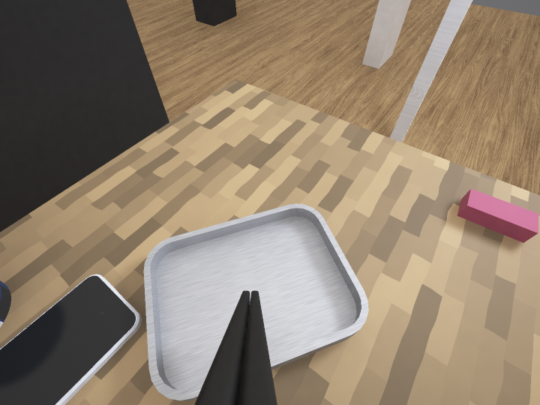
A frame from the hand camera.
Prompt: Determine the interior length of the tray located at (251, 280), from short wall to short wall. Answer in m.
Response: 0.15

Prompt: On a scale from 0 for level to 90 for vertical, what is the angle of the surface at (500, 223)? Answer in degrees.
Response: 89

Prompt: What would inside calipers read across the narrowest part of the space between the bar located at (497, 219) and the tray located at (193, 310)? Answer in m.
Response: 0.14

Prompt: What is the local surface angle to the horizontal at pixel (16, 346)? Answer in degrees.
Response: 0

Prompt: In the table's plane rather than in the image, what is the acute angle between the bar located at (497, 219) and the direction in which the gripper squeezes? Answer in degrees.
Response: 32

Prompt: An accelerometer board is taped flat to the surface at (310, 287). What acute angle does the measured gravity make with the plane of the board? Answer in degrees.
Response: 90

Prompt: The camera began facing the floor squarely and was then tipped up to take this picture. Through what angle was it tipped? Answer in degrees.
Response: 38

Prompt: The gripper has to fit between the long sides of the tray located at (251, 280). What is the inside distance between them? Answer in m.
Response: 0.11

